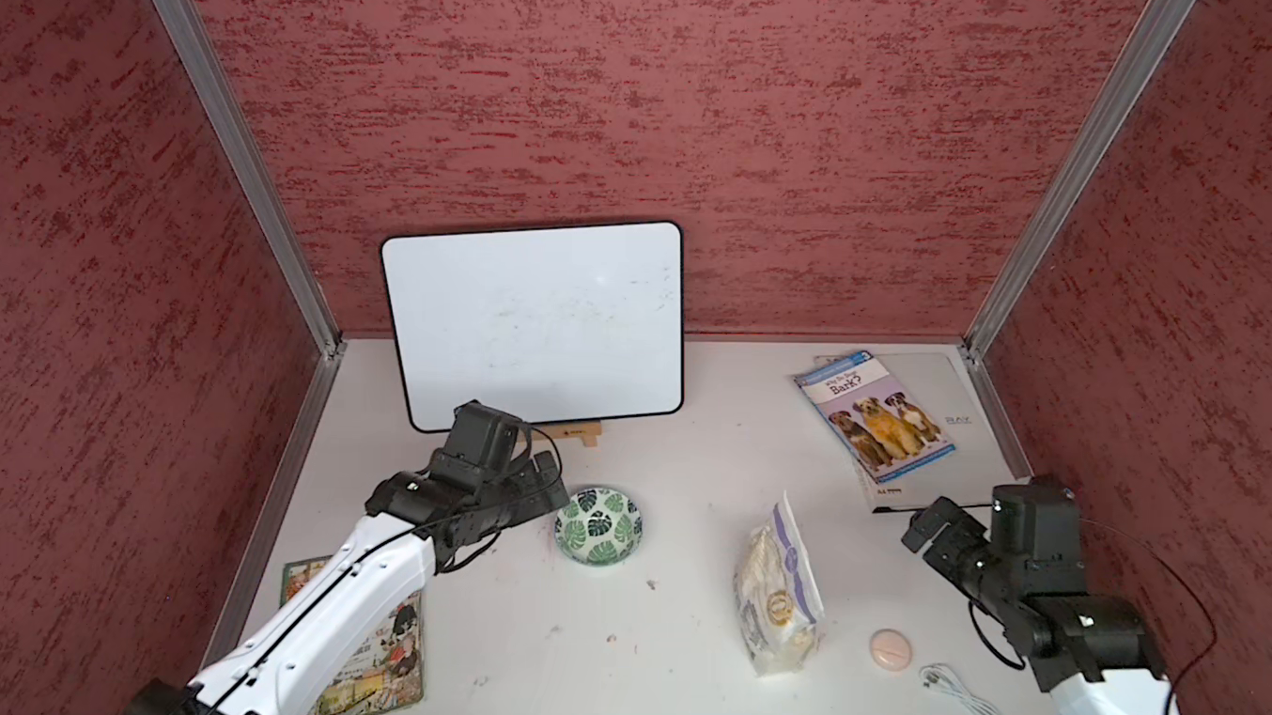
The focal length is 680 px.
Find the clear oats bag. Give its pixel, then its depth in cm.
(781, 607), 76.7 cm
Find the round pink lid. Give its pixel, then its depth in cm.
(891, 648), 87.1 cm
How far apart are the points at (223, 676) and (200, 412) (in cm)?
57.6
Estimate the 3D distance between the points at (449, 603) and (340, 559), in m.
0.425
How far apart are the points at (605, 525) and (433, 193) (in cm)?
56.9
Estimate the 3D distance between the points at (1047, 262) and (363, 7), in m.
1.061
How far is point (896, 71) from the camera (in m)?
0.898
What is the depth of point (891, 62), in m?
0.888
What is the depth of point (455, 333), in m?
0.973
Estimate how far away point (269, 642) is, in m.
0.452
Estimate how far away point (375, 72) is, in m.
0.901
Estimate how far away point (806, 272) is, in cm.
116.3
